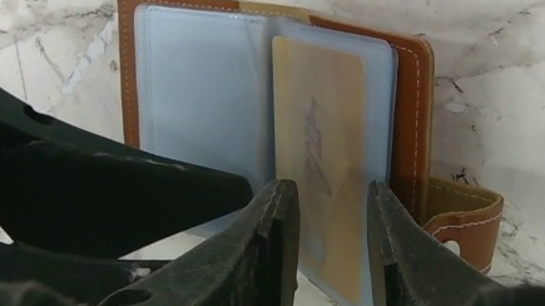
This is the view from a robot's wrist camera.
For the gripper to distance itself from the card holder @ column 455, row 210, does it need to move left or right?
Left.
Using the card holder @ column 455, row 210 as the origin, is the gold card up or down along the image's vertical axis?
Up.
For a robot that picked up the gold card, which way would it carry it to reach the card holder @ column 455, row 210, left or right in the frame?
Right.
